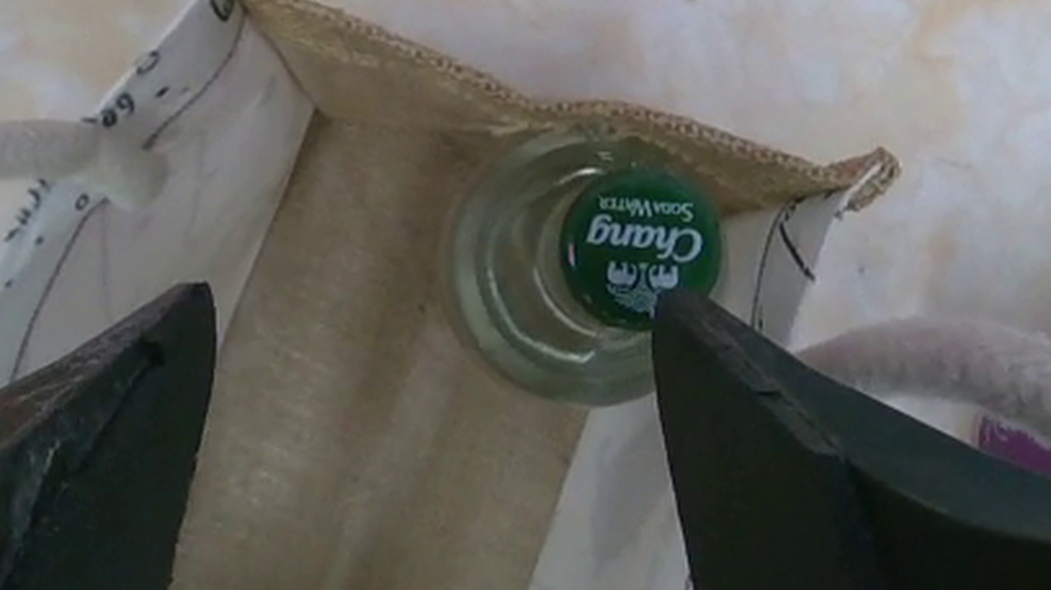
Find the true width of the green cap. 2.6 cm
Depth to the beverage seen at (583, 225), please. 16.2 cm
How far is the green cap seen at (642, 233) to the beverage seen at (583, 225)? 1.0 cm
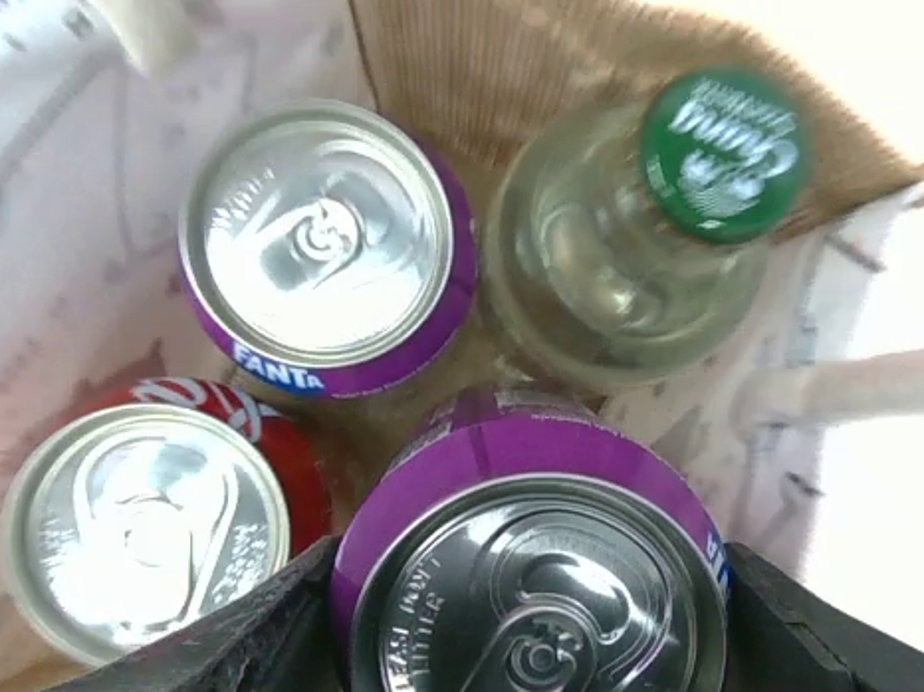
Find the true width of the green-capped bottle. 5.7 cm
Depth to the green-capped bottle, please. 14.0 cm
How far is the green-capped bottle seen at (625, 250) to the can seen at (532, 574)? 6.4 cm
